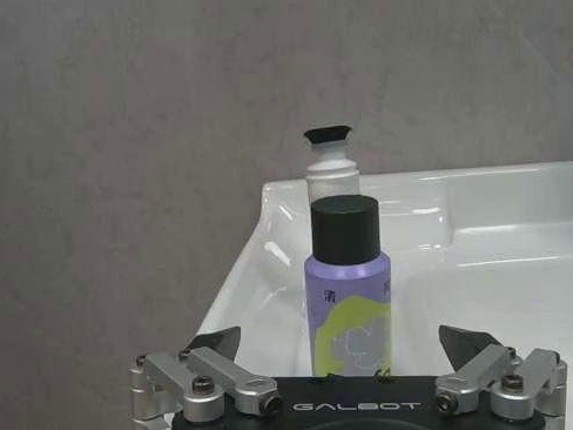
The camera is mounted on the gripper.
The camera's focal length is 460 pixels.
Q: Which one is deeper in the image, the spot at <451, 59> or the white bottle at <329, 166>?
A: spot at <451, 59>
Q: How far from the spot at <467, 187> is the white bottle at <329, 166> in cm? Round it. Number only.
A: 24
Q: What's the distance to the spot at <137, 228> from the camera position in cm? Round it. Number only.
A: 60
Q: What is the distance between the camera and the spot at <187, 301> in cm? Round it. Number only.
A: 63
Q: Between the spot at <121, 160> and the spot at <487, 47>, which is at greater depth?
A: spot at <121, 160>
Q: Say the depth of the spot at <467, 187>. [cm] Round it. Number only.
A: 51
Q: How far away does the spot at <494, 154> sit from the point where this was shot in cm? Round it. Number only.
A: 53
